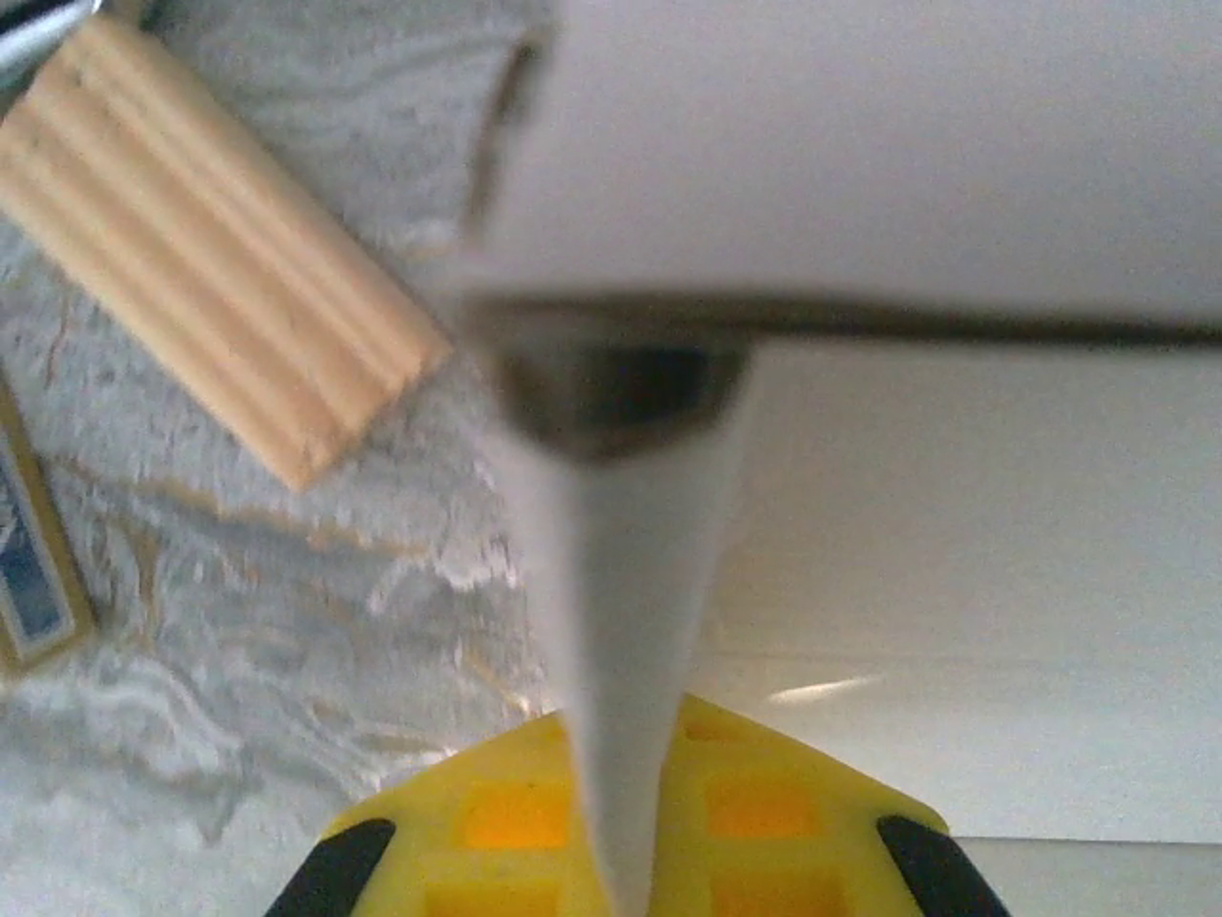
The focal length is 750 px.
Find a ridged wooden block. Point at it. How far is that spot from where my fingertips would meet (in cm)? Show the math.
Where the fingertips would meet: at (630, 741), depth ≈ 9.3 cm
Ridged wooden block: at (134, 180), depth ≈ 9.7 cm
Forward = object depth - fingertip depth = 9.7 - 9.3 = 0.4 cm
Right of the fingertips ≈ -6.5 cm
Down from the fingertips ≈ -7.2 cm
Straight-line distance = √(forward² + right² + down²) = √(0.4² + (-6.5)² + (-7.2)²) = 9.7 cm
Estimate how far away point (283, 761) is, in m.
0.132
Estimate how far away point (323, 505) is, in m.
0.121
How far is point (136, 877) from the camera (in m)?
0.140
